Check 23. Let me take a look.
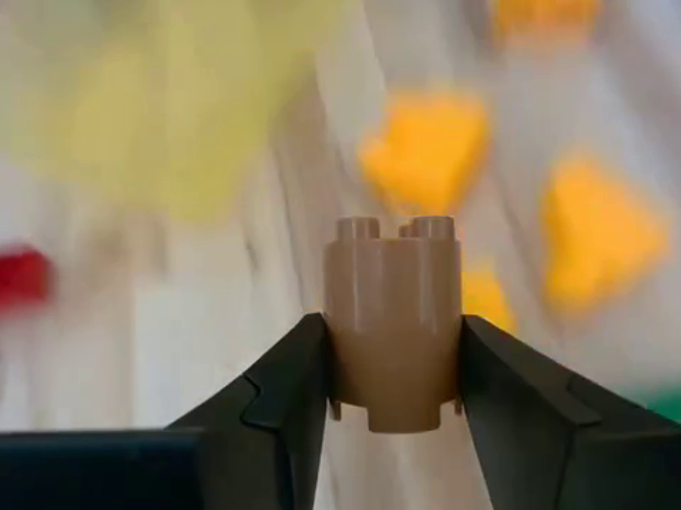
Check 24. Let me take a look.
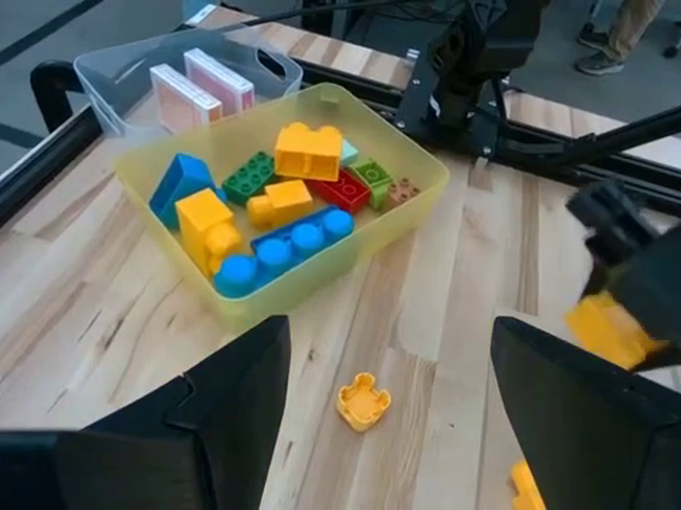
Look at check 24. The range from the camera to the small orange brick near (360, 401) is 348 mm.
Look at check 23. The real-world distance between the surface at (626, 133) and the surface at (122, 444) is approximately 315 mm.
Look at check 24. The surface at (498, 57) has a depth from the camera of 468 mm.
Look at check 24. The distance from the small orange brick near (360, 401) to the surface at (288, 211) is 190 mm.
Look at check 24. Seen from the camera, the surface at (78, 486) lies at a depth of 37 mm.
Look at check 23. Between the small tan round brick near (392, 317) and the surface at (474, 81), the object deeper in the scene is the surface at (474, 81).
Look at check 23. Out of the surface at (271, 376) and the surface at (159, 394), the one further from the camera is the surface at (159, 394).
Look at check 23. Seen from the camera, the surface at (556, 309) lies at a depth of 233 mm.
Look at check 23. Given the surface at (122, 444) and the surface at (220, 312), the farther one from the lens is the surface at (220, 312).
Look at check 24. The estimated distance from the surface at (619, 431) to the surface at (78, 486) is 65 mm.
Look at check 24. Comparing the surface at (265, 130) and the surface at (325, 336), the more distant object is the surface at (265, 130).
